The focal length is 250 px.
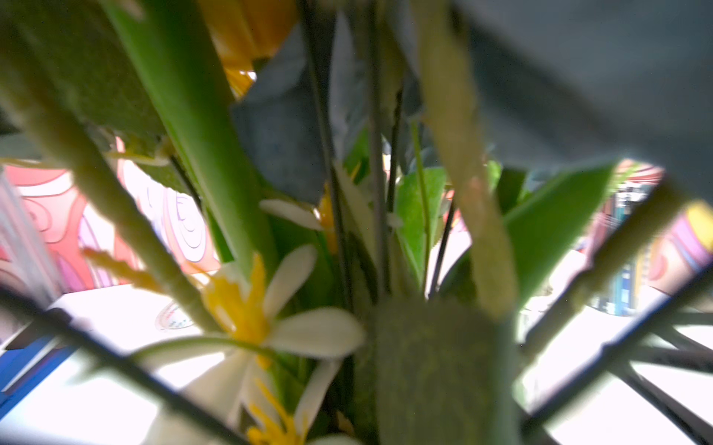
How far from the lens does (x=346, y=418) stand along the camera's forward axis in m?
0.081

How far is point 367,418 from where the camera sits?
77 mm

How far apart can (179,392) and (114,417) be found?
0.362m

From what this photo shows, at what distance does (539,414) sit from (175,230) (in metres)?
0.668

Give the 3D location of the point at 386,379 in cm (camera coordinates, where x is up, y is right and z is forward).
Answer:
(-4.1, 0.8, 6.7)

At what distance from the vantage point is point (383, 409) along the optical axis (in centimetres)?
6.7

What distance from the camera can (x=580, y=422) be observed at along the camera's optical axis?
0.889 feet

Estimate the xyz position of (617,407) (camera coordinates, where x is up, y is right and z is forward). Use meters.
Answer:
(-0.201, 0.294, 0.282)

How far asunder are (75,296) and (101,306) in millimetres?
89

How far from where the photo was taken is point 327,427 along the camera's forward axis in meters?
0.062

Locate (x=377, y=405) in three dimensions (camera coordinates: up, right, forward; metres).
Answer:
(-0.047, 0.005, 0.068)

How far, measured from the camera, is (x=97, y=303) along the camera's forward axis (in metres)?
0.481

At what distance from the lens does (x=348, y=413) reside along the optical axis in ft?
0.271

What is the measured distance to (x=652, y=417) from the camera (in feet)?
0.892

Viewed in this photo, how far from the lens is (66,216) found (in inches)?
19.54
